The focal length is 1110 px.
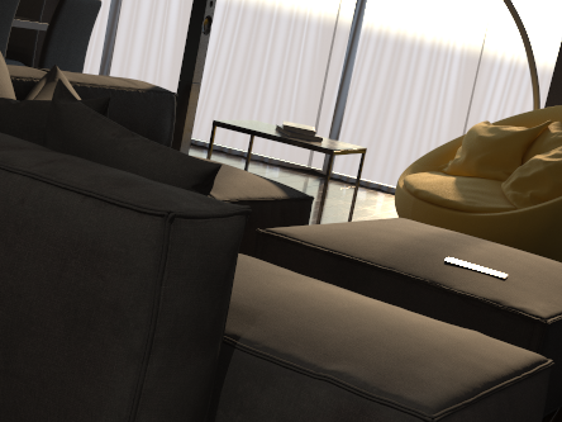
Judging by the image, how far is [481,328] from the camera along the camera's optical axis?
328 cm

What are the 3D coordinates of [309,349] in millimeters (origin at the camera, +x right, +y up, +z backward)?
(62, -295, -2381)

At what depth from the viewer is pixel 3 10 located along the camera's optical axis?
5.58 meters

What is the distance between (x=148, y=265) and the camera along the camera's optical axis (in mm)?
2120

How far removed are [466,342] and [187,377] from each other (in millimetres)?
760

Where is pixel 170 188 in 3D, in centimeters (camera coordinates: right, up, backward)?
(-22, 5, -227)

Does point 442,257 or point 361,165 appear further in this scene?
point 361,165

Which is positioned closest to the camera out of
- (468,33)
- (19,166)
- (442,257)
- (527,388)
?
(19,166)

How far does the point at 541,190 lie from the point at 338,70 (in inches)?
122

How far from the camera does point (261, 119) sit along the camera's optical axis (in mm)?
8432

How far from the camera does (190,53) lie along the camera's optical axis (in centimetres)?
537

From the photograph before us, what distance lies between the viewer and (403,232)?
3.88m

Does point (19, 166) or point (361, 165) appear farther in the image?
point (361, 165)

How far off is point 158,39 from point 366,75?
1.65 meters

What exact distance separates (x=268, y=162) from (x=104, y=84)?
3.81 metres

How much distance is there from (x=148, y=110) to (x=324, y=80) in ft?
11.6

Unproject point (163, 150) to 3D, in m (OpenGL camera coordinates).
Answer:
(-0.26, 0.14, -2.55)

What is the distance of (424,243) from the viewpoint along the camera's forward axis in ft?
12.3

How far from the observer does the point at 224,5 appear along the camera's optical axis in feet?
27.9

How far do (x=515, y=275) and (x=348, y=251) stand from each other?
55 cm

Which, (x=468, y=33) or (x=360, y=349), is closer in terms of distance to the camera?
(x=360, y=349)

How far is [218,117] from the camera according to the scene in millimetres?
8536

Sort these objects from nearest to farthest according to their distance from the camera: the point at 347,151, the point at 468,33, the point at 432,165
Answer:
1. the point at 347,151
2. the point at 432,165
3. the point at 468,33
